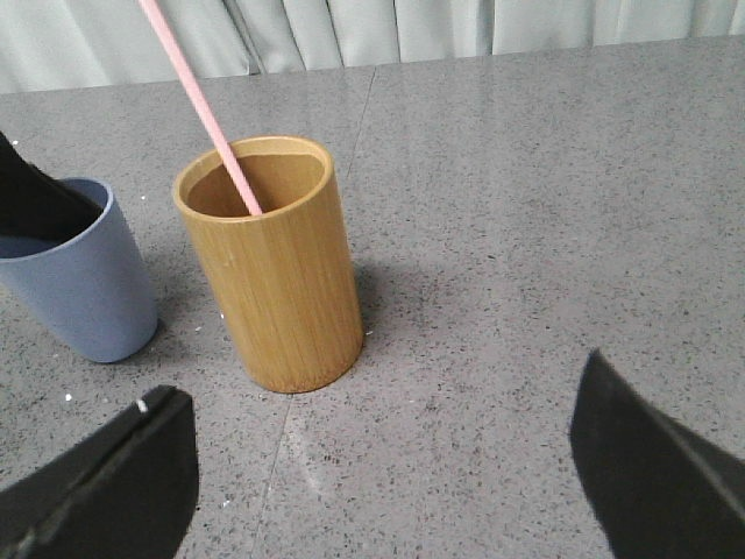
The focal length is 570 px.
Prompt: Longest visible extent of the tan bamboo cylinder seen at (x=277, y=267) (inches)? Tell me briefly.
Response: That's around 5.9 inches.

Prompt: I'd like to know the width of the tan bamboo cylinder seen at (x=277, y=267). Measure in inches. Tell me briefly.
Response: About 3.0 inches, judging by the image.

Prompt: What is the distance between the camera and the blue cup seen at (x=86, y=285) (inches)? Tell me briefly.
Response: Close to 13.1 inches.

